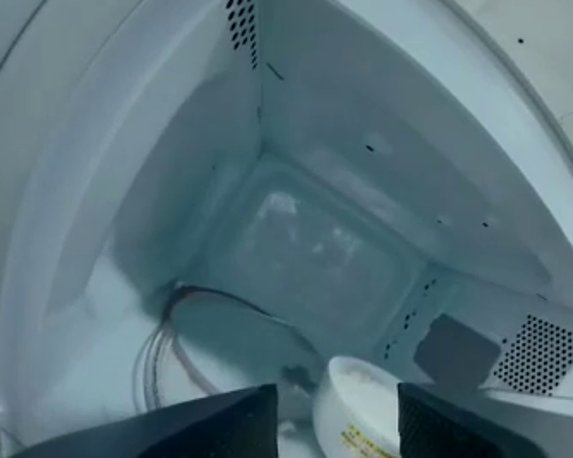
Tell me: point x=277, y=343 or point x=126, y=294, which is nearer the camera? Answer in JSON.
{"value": "point x=126, y=294"}
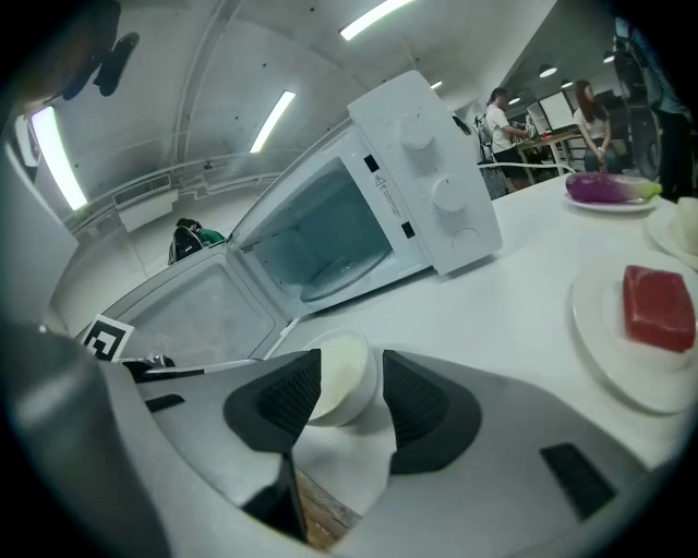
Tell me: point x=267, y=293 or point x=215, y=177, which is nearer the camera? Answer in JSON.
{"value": "point x=267, y=293"}
